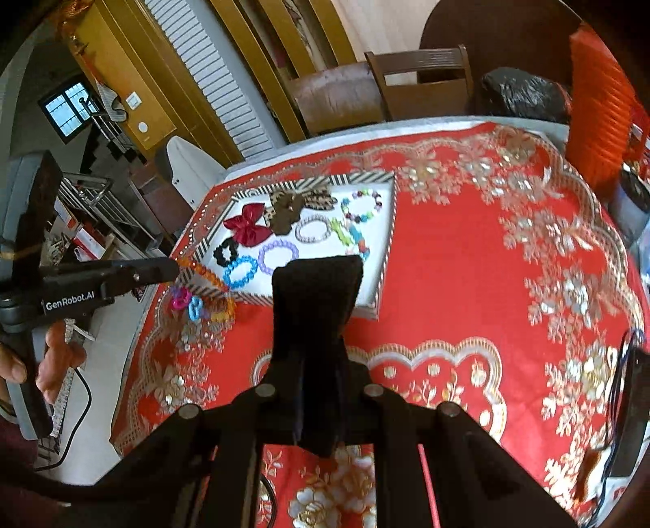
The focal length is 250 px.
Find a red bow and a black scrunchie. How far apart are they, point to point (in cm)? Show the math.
Red bow: pixel (249, 235), depth ≈ 41.4 cm
Black scrunchie: pixel (228, 243), depth ≈ 43.3 cm
Offset across the image ≈ 4.5 cm
Depth offset = 43.3 − 41.4 = 1.9 cm
Distance = √(offset across the image² + depth offset²) = √(4.5² + 1.9²) = 4.9 cm
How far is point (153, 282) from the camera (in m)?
0.16
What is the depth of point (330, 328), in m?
0.11
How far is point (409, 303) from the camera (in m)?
0.26
